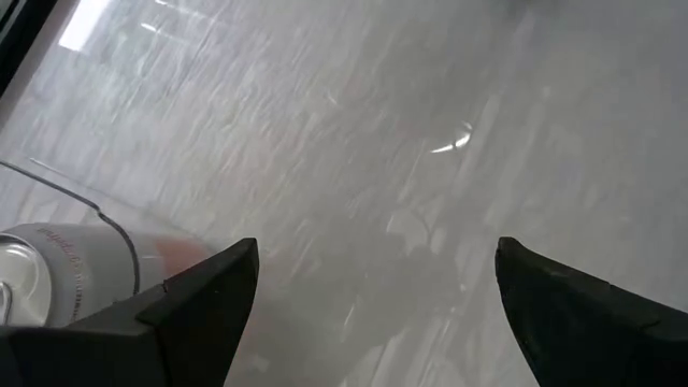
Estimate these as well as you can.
the silver-topped can near (48, 268) → the point at (254, 274) length (centimetres):
12.1
distance from camera to the silver-topped can near (48, 268) (centimetres):
15.7
farther from camera (the point at (316, 329) vs the point at (254, 274)):
point at (316, 329)
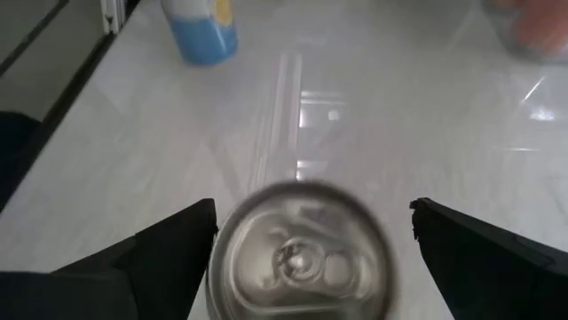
the point at (277, 86) → the point at (156, 238) length (centimetres):
25.2
distance from camera to the blue can near (200, 32) (centimetres):
28.3
farther from camera (the table near (400, 133) vs the point at (277, 86)):
point at (277, 86)
